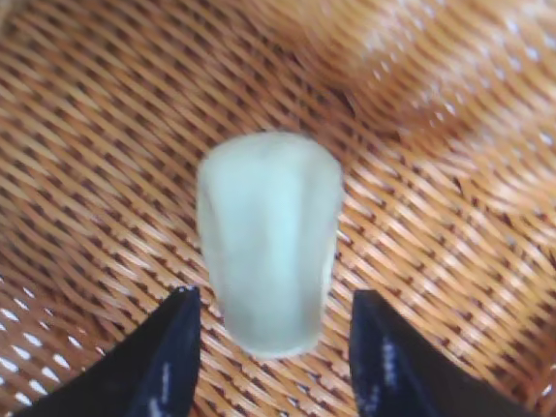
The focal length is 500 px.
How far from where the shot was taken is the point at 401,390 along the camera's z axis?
0.277 feet

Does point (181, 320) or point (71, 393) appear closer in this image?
point (71, 393)

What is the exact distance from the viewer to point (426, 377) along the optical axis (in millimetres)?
82

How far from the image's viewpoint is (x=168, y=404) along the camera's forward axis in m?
0.093

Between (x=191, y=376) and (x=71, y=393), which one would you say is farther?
(x=191, y=376)

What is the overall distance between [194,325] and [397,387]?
0.046 meters

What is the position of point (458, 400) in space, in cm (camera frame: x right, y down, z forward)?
(2.7, 2.8, 7.6)

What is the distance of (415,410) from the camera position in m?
0.077

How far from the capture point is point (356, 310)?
113mm

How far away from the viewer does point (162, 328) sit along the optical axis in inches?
3.76

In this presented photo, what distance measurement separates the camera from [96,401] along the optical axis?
0.237 feet

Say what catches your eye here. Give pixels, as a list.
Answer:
- egg yolk pastry (269, 240)

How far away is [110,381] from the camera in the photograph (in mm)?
78

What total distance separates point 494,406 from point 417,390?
0.011 meters

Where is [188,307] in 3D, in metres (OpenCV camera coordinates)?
(-0.019, 0.021, 0.107)

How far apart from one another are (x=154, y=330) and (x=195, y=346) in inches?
0.84
